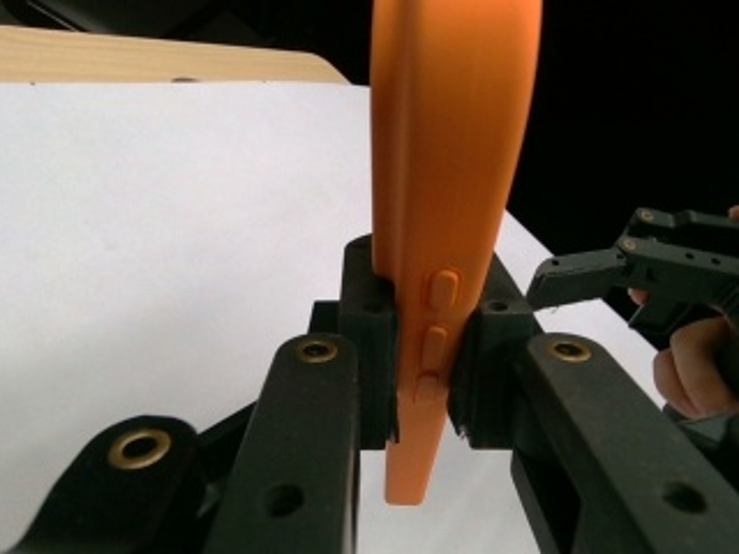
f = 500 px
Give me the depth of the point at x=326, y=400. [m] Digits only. 0.065
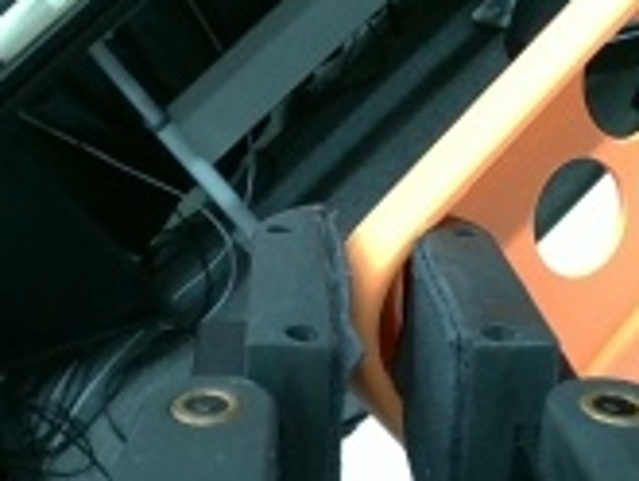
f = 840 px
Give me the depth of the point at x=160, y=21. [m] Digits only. 1.848
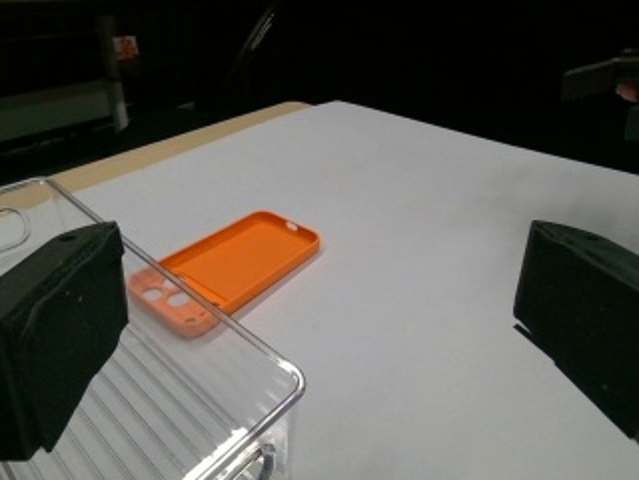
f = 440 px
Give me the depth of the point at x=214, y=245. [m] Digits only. 0.365
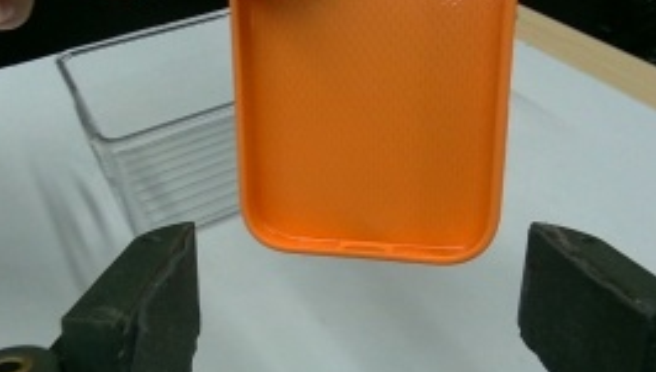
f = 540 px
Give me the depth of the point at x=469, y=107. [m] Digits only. 0.143
